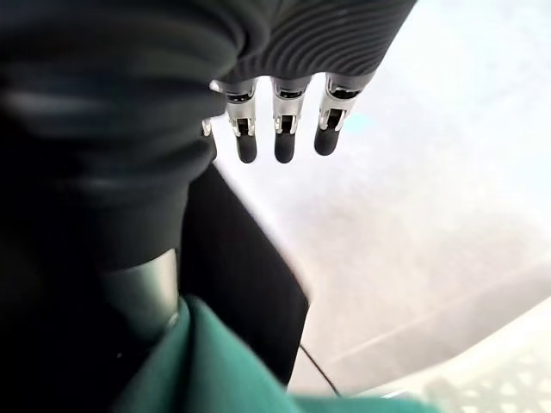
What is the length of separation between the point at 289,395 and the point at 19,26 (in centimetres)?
9.0

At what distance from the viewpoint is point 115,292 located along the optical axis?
0.064 metres

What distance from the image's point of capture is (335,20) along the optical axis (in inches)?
2.73

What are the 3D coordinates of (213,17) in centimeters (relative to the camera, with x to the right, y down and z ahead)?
(-0.9, -3.7, 4.9)

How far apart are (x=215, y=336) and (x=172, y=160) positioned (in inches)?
1.81

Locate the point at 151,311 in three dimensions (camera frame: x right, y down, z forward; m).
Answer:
(-0.028, 0.023, 0.068)

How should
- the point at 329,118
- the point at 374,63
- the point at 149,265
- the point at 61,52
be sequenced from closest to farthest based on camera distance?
the point at 61,52 < the point at 149,265 < the point at 374,63 < the point at 329,118

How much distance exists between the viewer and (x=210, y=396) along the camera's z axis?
0.061 meters

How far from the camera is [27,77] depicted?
0.042 metres

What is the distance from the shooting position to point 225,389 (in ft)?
0.202

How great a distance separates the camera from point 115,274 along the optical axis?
0.062m

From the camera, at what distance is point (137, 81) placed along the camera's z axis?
46 mm

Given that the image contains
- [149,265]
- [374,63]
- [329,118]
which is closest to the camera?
[149,265]

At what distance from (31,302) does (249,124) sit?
116mm

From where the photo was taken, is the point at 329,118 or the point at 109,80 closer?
the point at 109,80

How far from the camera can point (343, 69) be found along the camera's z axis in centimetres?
9.2

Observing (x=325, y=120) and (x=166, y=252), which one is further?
(x=325, y=120)

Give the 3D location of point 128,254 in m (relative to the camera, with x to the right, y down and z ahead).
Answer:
(-0.030, 0.008, 0.061)

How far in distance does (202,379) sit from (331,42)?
95 mm

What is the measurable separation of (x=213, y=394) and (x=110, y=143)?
57 mm

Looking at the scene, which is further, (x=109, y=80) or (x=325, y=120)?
(x=325, y=120)

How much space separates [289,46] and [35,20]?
57 mm

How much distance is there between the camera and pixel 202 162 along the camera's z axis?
0.064m
